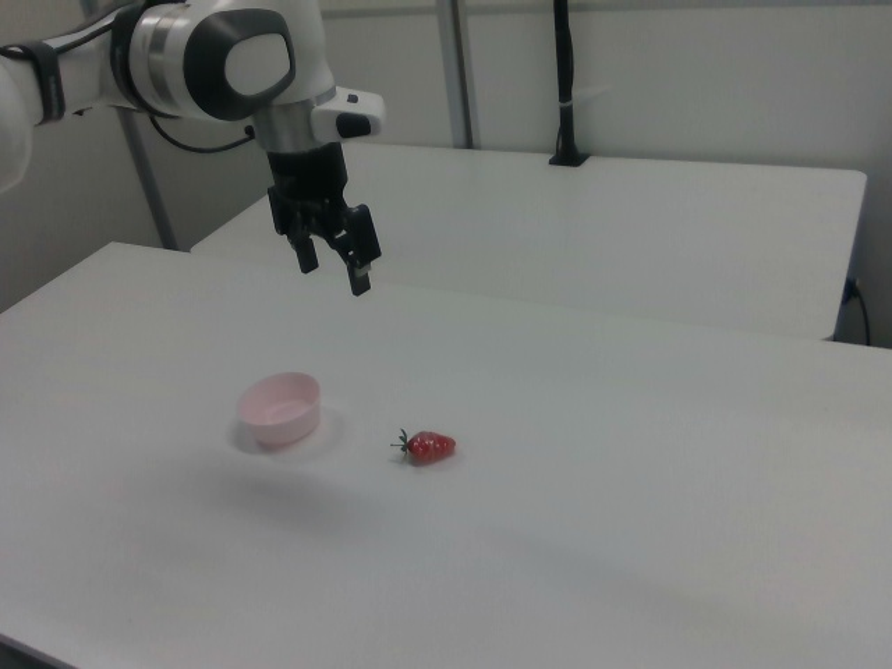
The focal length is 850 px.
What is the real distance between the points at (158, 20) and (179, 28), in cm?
3.4
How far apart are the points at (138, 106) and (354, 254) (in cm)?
24.5
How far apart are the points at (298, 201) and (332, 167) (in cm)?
4.8
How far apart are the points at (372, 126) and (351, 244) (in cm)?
12.1
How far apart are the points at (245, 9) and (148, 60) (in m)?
0.093
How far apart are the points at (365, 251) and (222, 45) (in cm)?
25.8
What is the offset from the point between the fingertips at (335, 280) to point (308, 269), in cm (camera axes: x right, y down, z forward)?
-3.3, -1.4, 2.4
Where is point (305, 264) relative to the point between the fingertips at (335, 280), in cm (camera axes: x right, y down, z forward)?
-3.6, -2.0, 1.8
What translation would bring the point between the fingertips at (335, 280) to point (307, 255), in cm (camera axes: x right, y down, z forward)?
-3.4, -3.0, 1.6
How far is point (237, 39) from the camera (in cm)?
69.9
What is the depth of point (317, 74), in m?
0.798
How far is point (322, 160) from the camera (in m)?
0.838
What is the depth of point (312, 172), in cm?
83.8
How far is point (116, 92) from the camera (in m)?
0.757
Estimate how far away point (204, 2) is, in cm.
71.2
